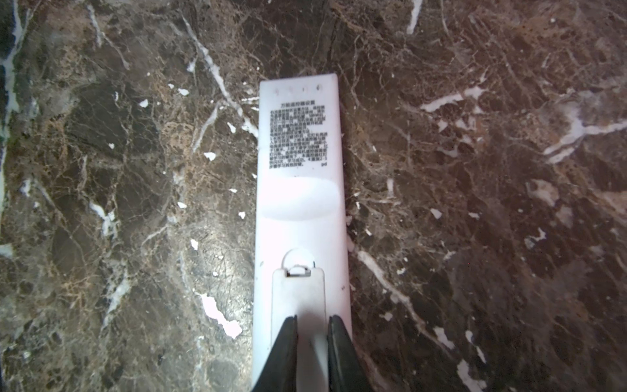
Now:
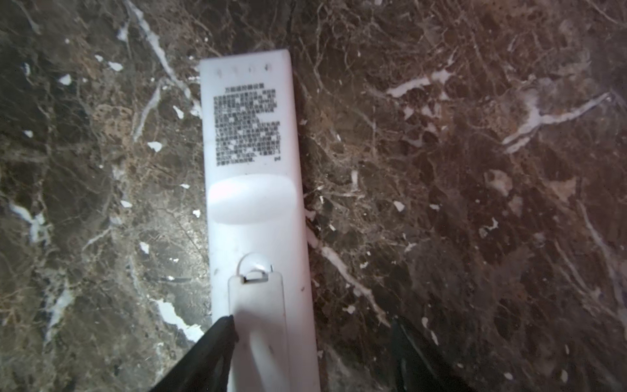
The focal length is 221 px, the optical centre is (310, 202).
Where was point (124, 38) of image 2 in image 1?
[192, 70]
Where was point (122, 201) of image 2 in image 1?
[179, 202]
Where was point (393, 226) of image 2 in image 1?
[431, 233]
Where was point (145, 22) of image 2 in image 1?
[209, 57]
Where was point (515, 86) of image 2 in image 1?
[552, 99]
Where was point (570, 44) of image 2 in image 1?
[609, 59]
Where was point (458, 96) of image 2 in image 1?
[493, 110]
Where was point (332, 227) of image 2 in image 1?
[368, 232]
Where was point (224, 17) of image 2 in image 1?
[274, 50]
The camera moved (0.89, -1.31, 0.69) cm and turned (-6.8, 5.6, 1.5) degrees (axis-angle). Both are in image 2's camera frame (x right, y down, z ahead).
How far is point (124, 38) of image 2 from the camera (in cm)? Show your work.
Match in image 1: (192, 70)
Lens distortion: small, but non-square pixels can throw off triangulation
Depth by eye ≈ 13.6 cm
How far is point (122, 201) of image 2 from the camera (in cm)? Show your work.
Match in image 1: (179, 202)
Lens distortion: small
Without the rotation = (179, 202) rotated by (6.8, -5.6, -1.5) degrees = (147, 179)
Parallax in x = 147 − 122 = 25 px
Pixels from centre = 147 − 310 = -163 px
Depth = (focal length × move right − pixels from centre × move ahead) / parallax = (221 × 0.89 − (-163) × 0.69) / 25 = (196.69 − (-112.47)) / 25 = 309.16 / 25 = 12.4 cm
